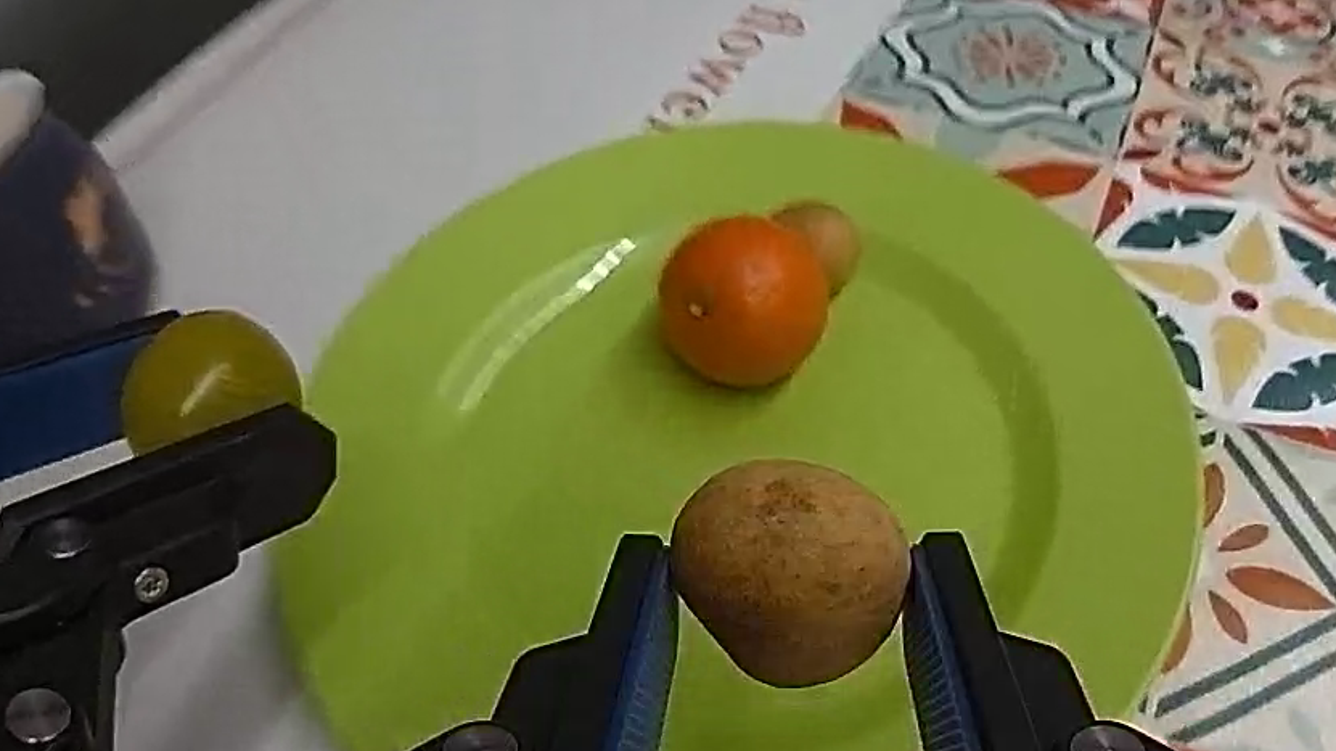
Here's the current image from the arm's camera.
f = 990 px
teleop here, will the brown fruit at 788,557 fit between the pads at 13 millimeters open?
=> no
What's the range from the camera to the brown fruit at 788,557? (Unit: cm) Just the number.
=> 10
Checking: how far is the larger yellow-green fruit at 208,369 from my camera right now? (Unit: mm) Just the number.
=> 131
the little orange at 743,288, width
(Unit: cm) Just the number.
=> 4
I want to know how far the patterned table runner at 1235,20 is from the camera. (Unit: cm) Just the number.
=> 37
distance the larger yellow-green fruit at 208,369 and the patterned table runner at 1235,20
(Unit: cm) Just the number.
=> 38
